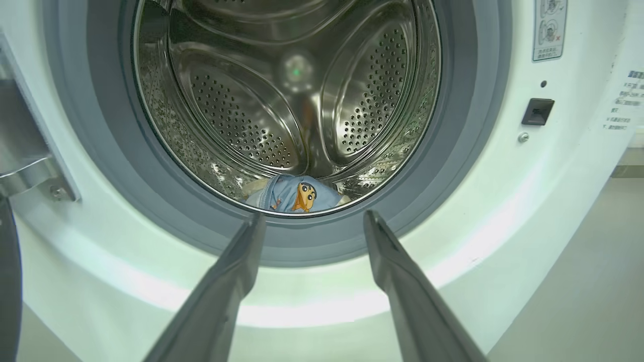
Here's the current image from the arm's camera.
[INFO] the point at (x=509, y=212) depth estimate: 0.228 m
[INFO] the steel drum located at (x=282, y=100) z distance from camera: 0.493 m
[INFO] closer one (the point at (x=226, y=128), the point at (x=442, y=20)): the point at (x=442, y=20)
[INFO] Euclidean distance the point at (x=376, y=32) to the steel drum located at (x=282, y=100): 0.215 m
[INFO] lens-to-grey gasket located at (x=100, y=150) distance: 0.176 m
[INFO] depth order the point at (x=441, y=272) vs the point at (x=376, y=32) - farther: the point at (x=376, y=32)
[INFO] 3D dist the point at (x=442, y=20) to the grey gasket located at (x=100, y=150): 0.269 m
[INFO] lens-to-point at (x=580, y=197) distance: 0.213 m
